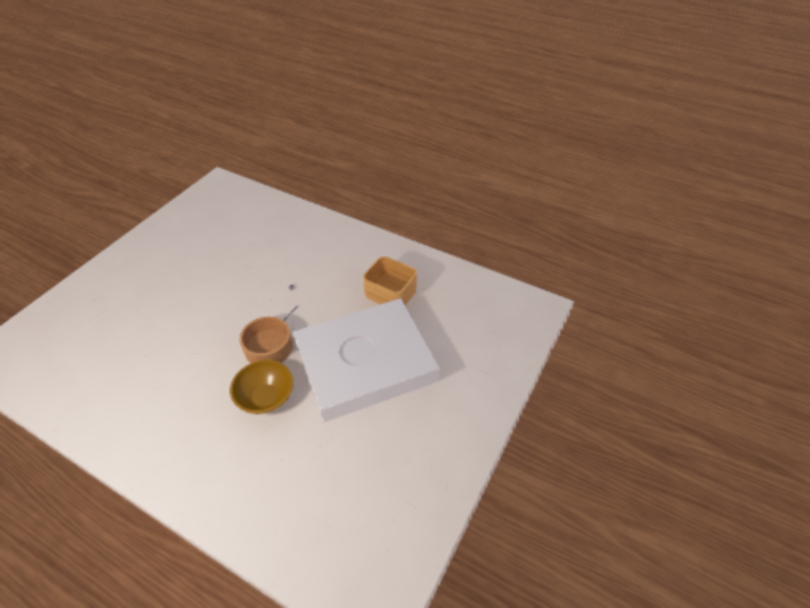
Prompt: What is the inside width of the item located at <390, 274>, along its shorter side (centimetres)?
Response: 6.1

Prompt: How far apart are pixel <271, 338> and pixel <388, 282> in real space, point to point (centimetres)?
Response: 22.0

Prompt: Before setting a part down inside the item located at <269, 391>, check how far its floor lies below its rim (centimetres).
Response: 2.6

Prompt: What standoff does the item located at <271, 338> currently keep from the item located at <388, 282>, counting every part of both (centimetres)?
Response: 14.4

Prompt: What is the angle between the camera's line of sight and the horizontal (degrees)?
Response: 48

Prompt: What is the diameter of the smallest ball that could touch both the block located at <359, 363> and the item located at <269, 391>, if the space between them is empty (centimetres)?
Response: 2.1

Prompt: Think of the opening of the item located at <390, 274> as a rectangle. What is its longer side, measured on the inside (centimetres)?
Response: 7.0

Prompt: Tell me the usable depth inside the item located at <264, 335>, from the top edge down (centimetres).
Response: 2.7

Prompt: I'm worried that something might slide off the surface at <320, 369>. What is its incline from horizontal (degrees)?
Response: 0

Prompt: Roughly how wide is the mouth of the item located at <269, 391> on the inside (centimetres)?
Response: 8.2

